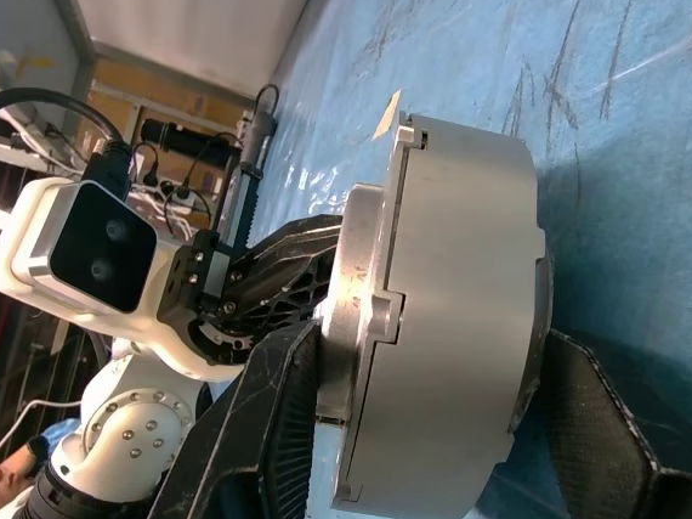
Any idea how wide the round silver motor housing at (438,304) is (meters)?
0.04
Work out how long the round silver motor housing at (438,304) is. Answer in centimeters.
9
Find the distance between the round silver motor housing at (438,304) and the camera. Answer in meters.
0.08
